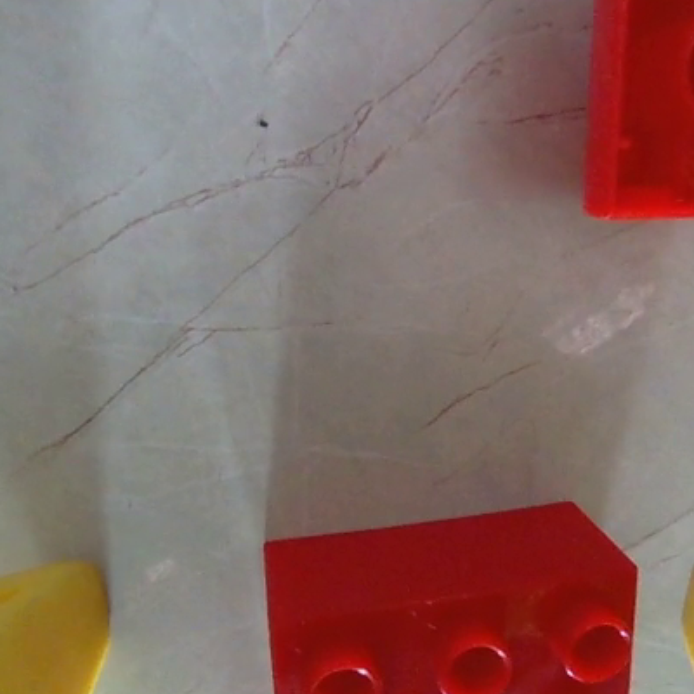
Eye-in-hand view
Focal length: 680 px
L/R offset to the red lego located at column 474, row 634: 0.009 meters right
the red lego located at column 474, row 634 depth (from camera): 0.081 meters
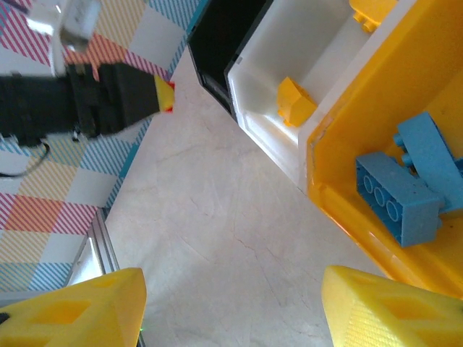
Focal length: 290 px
L/R offset to the small yellow lego located at column 296, row 105: 0.062 meters right
the small yellow lego located at column 296, row 105 depth (from camera): 0.265 meters
